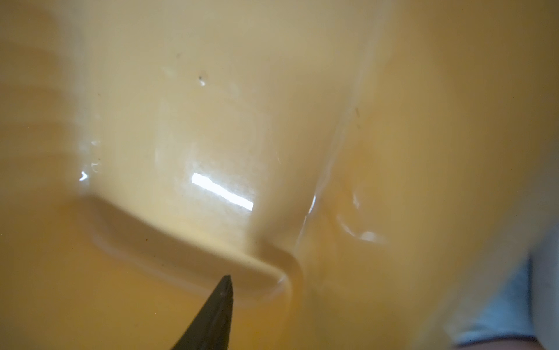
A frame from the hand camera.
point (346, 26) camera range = 7.2 centimeters.
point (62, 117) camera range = 9.5 centimeters.
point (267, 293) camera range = 11.5 centimeters.
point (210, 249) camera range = 11.6 centimeters.
